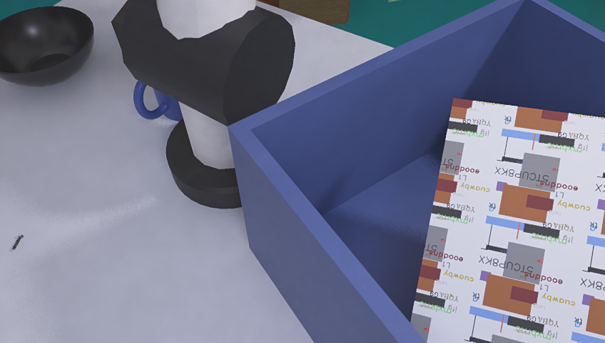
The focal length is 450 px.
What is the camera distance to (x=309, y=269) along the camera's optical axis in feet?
0.955

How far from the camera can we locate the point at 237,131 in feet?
0.979

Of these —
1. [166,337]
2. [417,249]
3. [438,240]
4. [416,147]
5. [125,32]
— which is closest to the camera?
[438,240]

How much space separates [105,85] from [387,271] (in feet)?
1.357

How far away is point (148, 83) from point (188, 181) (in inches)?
4.06

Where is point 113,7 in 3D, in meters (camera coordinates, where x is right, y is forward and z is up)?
(-0.282, 0.676, 0.244)

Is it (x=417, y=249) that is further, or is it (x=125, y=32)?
(x=417, y=249)

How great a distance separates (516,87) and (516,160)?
15.5 centimetres

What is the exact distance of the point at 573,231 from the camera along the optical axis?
1.012ft

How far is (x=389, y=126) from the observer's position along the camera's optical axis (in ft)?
1.342

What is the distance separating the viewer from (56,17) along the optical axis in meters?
0.600

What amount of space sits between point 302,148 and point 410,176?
179 mm

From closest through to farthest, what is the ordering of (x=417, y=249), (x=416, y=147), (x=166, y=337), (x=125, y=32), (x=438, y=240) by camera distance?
(x=438, y=240)
(x=125, y=32)
(x=166, y=337)
(x=417, y=249)
(x=416, y=147)

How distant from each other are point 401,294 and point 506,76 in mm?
238

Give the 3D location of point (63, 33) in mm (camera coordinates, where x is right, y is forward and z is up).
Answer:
(-320, 607, 184)

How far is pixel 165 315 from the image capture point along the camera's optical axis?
0.396 meters

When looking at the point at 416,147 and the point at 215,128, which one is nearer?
the point at 215,128

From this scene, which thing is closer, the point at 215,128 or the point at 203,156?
the point at 215,128

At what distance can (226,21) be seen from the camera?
1.078 feet

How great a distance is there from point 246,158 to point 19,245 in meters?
0.285

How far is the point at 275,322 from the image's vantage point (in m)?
0.393

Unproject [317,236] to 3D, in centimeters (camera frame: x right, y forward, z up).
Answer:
(0.8, 25.1, -3.6)

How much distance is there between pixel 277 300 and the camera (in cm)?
40.5
